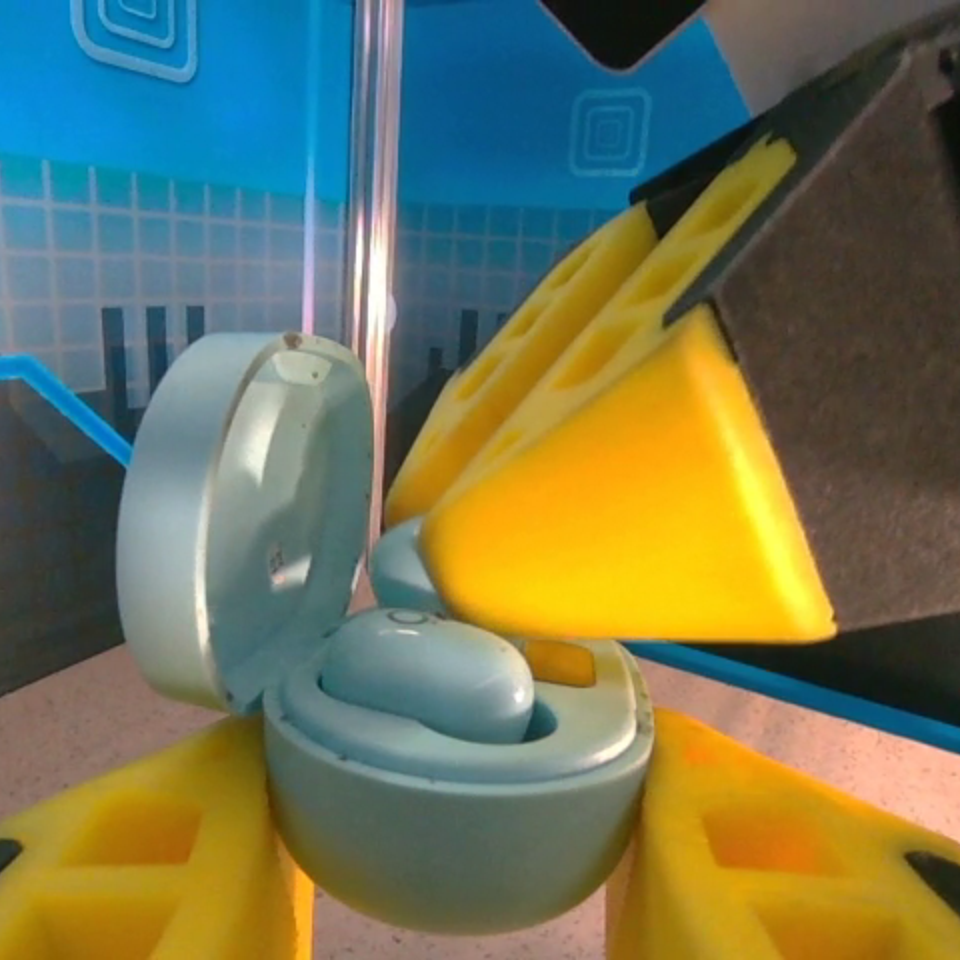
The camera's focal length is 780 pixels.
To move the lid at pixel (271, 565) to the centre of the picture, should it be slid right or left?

right

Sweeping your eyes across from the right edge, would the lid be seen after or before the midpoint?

after

